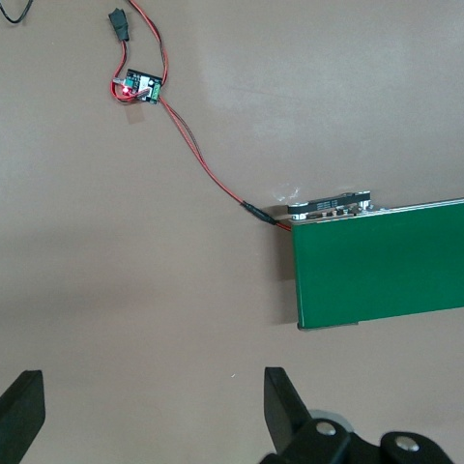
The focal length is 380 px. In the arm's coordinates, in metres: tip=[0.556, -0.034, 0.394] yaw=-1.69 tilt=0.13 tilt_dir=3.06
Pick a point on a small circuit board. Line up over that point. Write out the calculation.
Small circuit board: at (138, 86)
Going straight down, the gripper lands at: (171, 220)
Offset right in the picture ≈ -0.042 m
Offset up in the picture ≈ 0.187 m
Picture right, in the arm's axes = (cos(yaw), sin(yaw)) = (cos(-1.69), sin(-1.69)) = (-0.119, -0.993)
Picture up, in the arm's axes = (-sin(yaw), cos(yaw)) = (0.993, -0.119)
Move = offset right * picture right + offset up * picture up = -0.042 * (-0.119, -0.993) + 0.187 * (0.993, -0.119) = (0.191, 0.019) m
Target = tip + move = (0.556, -0.034) + (0.191, 0.019) = (0.747, -0.015) m
Distance to move = sqrt(0.191^2 + 0.019^2) = 0.192 m
Lined up before moving (within 0.02 m)? 0.192 >= 0.02, so no
